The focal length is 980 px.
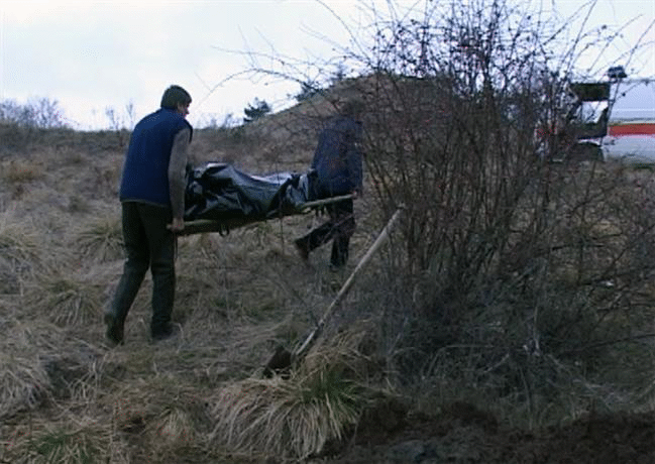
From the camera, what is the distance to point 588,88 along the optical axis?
589cm

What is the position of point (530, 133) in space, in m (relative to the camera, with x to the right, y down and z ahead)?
(1.20, -0.58, 5.77)

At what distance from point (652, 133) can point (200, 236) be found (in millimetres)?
8614

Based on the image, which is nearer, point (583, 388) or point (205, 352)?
point (583, 388)

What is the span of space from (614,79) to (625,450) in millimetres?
2386

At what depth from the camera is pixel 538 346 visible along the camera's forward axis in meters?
5.68

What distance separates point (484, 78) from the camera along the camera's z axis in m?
5.73

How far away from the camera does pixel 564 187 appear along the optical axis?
5.92 meters

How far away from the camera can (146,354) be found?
678 cm

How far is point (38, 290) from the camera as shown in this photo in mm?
8195

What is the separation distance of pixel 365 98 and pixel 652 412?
2.39 meters

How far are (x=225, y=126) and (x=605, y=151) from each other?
1346 cm

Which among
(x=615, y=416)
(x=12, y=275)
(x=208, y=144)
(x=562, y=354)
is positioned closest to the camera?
(x=615, y=416)

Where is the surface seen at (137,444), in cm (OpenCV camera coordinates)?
(-106, 119, 545)

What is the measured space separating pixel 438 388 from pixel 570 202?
1.46 meters

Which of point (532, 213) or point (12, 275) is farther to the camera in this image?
point (12, 275)

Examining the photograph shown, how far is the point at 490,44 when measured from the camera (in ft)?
18.8

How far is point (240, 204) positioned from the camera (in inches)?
297

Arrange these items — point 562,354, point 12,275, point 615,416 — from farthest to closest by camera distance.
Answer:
1. point 12,275
2. point 562,354
3. point 615,416

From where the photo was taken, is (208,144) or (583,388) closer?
(583,388)

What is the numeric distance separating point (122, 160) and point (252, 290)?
867 cm

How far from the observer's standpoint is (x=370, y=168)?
19.7 feet

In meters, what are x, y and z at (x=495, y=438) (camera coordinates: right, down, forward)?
(0.82, 1.02, 4.80)
